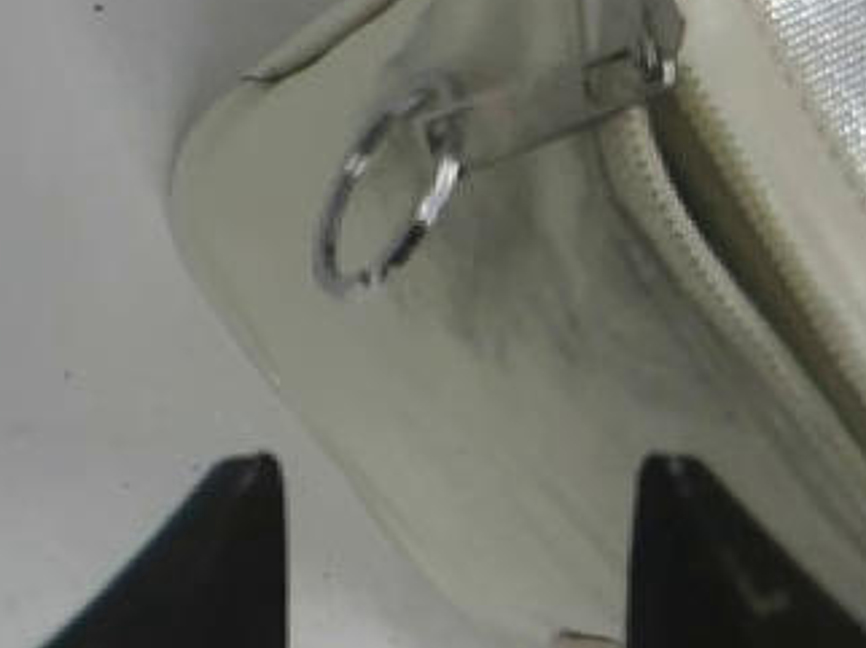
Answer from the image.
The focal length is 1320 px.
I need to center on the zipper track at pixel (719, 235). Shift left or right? right
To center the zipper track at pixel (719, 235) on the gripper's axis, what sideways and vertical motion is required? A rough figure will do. Shift 3 cm right and 2 cm up.
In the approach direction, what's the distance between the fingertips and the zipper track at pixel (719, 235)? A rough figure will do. 3 cm in the pointing direction.
